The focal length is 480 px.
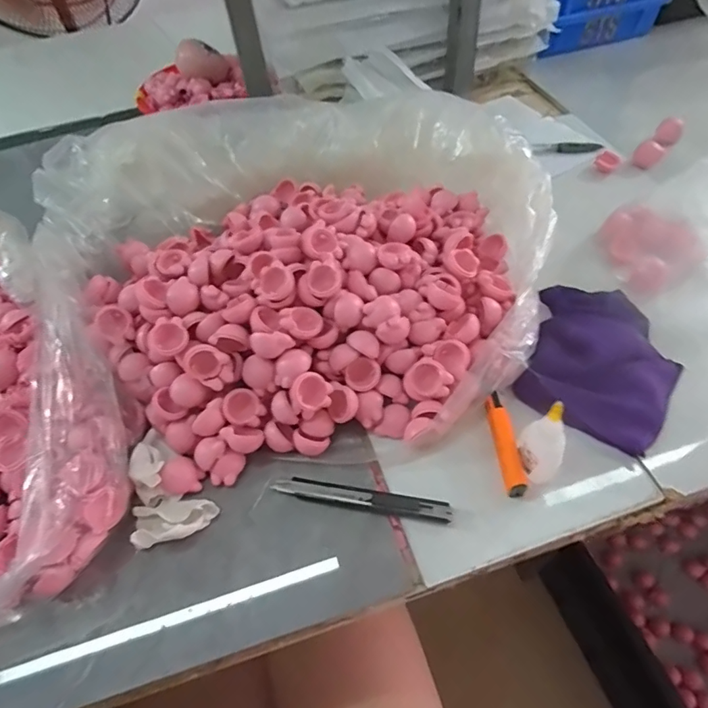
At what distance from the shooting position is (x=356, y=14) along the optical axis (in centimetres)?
61.0

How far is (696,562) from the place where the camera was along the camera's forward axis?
88.3 centimetres

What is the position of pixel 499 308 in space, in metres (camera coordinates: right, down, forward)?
(0.127, -0.040, 0.418)

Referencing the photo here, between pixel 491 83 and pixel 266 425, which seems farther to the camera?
pixel 491 83

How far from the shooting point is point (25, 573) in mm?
312

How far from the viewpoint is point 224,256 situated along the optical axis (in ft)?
1.411

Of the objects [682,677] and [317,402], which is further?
[682,677]

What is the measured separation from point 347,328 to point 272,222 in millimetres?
150

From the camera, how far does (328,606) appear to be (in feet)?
1.076

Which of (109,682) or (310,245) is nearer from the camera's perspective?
(109,682)

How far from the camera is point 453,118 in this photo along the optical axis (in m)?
0.504

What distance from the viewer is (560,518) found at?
1.136ft

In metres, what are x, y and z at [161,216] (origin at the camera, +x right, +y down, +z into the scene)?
(-0.198, -0.141, 0.494)

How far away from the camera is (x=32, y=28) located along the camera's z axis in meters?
0.998

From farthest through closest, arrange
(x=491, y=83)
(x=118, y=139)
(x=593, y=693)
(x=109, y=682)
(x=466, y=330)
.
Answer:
(x=593, y=693)
(x=491, y=83)
(x=118, y=139)
(x=466, y=330)
(x=109, y=682)

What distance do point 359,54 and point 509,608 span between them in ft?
3.444

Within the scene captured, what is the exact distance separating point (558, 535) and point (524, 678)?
31.05 inches

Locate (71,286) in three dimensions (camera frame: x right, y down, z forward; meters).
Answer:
(-0.239, -0.057, 0.408)

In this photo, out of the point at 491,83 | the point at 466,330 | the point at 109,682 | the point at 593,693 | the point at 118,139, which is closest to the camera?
the point at 109,682

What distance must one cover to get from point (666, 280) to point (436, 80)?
439 millimetres

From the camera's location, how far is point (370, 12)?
2.002 ft

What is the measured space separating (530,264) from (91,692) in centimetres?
46.1

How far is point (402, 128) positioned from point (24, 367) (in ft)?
1.395
